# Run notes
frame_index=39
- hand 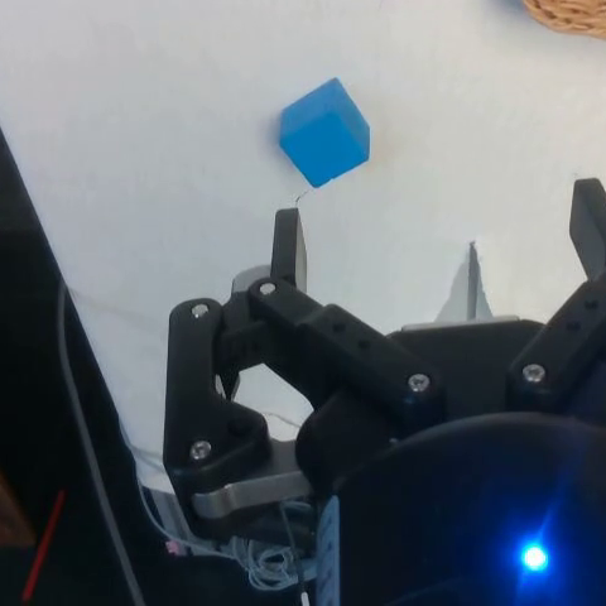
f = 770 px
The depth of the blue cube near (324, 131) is 21.7 inches.
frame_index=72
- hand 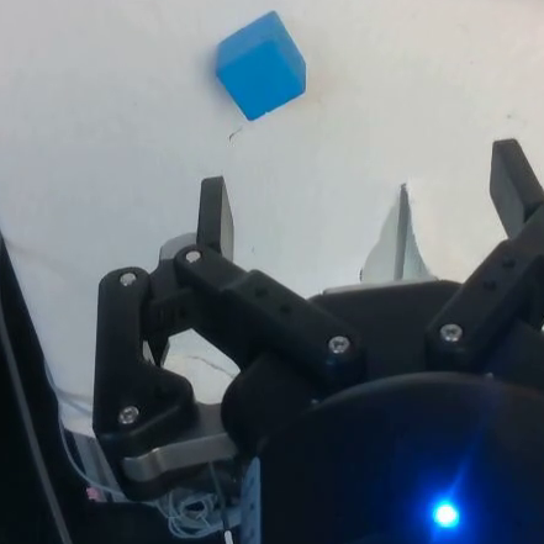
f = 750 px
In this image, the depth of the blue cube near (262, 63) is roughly 21.2 inches.
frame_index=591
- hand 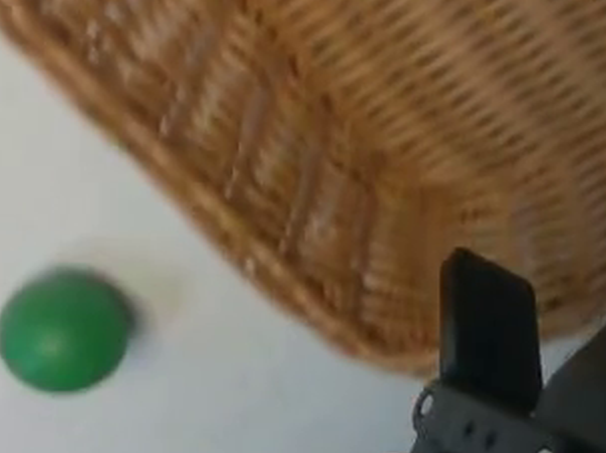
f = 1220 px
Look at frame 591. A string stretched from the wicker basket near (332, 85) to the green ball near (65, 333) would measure 5.4 inches.
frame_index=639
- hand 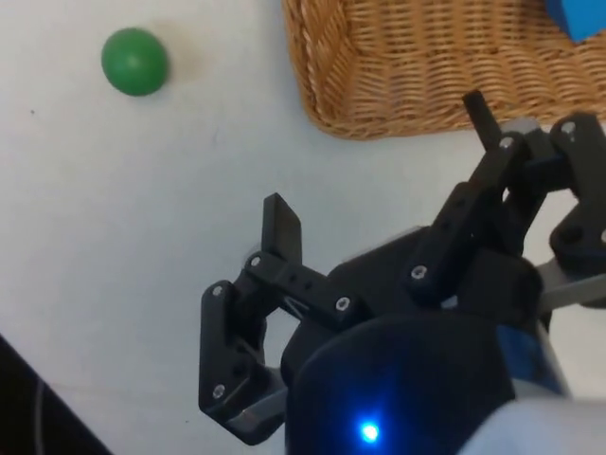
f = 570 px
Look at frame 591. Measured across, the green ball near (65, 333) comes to 1.7 inches.
